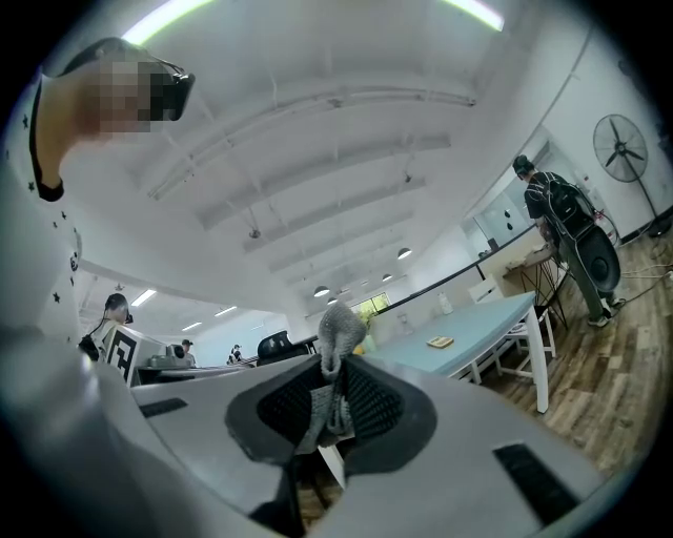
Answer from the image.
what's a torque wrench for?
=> It tightens a bolt or nut to a set torque so it isn't over- or under-tightened.
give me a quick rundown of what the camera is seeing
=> A fisheye wrist view of a gripper with a grey cloth in its jaws, in a bright room with a light blue table, a wall fan and several people around.
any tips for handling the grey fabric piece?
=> Keep a steady grip and move it slowly, since it's soft and could slip or snag.
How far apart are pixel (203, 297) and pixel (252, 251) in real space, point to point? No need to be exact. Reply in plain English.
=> I get 1.8 m.
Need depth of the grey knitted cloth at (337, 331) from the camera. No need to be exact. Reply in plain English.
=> 0.1 m.
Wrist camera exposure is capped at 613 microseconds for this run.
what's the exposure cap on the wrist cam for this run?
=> The wrist camera exposure is capped at 613 microseconds.
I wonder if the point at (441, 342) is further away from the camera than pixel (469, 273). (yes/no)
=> no
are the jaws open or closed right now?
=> Closed on the cloth
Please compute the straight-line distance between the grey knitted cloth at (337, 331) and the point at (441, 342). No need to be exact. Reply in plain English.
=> Roughly 0.8 m in a straight line.
